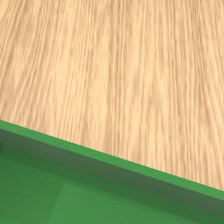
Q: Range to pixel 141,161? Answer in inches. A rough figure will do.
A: 7 inches or so.
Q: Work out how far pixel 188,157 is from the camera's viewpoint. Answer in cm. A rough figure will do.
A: I'd estimate 18 centimetres.
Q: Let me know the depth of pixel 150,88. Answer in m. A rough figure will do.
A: I'd say 0.20 metres.
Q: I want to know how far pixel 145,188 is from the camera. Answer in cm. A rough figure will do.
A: The camera is 16 centimetres from pixel 145,188.
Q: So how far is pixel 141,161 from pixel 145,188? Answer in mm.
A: About 23 millimetres, straight-line.
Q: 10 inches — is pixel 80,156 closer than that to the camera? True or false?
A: True
